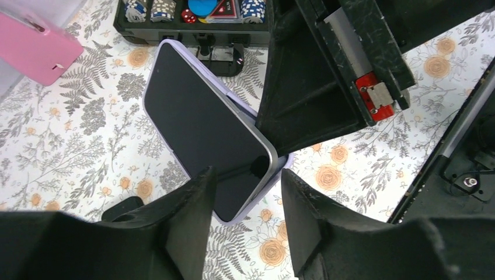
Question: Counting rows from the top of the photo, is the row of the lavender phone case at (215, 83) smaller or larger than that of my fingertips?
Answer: Smaller.

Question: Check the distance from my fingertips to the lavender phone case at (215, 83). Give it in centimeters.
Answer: 7.0 centimeters.

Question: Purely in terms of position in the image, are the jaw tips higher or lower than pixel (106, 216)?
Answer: Higher.

